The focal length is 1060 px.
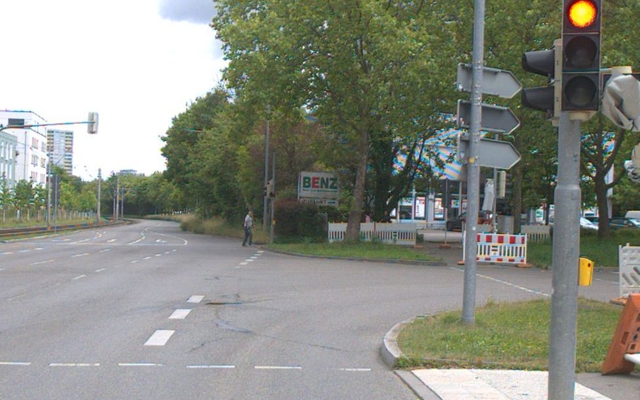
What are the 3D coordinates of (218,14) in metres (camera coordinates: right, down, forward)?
(-4.18, -7.30, 43.93)

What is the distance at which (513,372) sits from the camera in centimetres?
1071

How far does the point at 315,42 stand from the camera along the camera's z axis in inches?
1682

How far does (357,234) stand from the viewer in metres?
46.6

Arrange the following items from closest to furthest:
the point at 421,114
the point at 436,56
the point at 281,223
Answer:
1. the point at 421,114
2. the point at 436,56
3. the point at 281,223

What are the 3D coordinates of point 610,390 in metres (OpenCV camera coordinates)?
(2.65, 1.66, 9.81)

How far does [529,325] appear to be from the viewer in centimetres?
1463

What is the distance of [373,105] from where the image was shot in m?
44.3

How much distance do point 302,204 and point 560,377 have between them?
43716 millimetres

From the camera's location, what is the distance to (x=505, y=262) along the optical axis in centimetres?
3782

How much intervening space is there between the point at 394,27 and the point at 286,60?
5.07 m

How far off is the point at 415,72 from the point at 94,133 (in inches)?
775

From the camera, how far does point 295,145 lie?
196 ft

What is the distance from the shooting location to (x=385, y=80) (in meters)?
44.6

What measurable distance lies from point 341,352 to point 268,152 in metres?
45.6

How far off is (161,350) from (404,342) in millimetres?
2741

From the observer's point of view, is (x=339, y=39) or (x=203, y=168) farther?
(x=203, y=168)

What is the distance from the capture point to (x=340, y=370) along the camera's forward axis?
10.9 m

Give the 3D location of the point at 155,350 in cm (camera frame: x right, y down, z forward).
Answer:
(-184, 160, 1180)

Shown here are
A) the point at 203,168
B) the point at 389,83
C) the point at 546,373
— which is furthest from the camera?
the point at 203,168

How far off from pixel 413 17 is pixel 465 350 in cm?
3380

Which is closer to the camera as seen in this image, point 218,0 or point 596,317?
point 596,317

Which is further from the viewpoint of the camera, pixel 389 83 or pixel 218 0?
pixel 218 0
